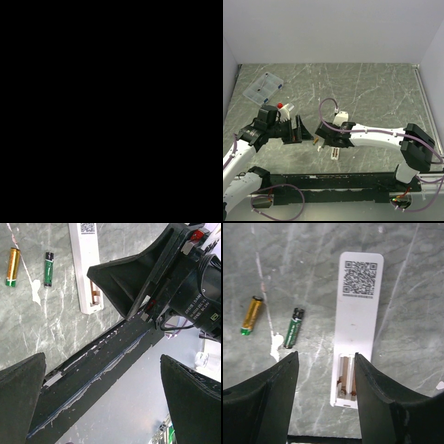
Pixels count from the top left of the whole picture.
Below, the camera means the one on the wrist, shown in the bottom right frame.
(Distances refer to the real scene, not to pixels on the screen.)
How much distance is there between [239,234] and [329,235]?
87mm

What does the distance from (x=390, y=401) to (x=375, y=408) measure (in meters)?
0.013

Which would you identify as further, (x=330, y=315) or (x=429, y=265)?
(x=330, y=315)

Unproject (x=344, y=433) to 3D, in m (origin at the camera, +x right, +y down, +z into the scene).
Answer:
(0.013, 0.120, 0.240)

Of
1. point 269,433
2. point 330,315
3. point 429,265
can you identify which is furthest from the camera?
point 330,315

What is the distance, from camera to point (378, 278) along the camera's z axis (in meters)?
0.160

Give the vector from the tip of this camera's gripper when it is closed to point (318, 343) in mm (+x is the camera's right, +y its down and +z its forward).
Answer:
(-10, -8, 59)

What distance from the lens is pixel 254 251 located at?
0.621ft

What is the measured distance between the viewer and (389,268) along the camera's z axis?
17.5cm

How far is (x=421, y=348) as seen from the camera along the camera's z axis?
193 millimetres

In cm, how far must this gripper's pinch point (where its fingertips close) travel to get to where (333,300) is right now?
6.6

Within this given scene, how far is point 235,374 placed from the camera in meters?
0.238

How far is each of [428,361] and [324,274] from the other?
0.130m

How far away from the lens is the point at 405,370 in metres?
0.202

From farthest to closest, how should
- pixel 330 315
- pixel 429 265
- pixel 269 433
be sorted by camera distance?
1. pixel 330 315
2. pixel 429 265
3. pixel 269 433

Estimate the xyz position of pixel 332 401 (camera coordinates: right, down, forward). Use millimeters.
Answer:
(-1, 74, 215)

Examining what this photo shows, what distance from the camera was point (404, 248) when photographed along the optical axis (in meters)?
0.169

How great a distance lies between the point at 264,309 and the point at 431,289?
16.2 centimetres

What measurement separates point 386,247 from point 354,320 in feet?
0.227

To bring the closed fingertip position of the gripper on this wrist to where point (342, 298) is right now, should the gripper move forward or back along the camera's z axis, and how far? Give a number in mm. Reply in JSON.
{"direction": "forward", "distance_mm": 20}

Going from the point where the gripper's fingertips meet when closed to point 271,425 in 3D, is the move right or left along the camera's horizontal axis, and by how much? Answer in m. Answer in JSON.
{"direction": "left", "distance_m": 0.021}

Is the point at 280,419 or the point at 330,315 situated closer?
the point at 280,419

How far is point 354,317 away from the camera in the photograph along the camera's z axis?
0.565ft

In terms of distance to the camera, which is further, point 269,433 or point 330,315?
point 330,315

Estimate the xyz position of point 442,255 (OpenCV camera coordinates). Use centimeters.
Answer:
(9.1, -6.5, 16.6)

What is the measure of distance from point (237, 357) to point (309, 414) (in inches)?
4.27

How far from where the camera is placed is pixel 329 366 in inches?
8.44
